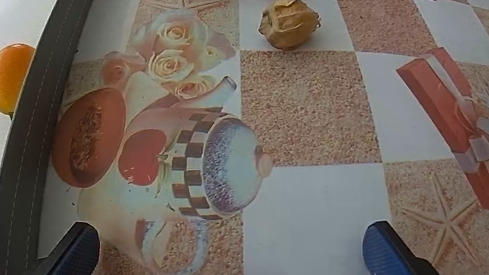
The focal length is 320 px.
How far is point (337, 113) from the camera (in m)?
0.144
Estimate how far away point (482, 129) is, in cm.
13.7
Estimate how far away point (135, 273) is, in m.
0.112
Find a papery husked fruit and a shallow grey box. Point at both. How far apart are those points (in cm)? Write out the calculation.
Papery husked fruit: pixel (288, 23), depth: about 14.5 cm
Shallow grey box: pixel (51, 71), depth: about 13.9 cm
Offset across the image: about 11.9 cm
Depth offset = 14.5 - 13.9 = 0.6 cm
Total distance = sqrt(offset across the image^2 + depth offset^2) = sqrt(11.9^2 + 0.6^2) = 11.9 cm
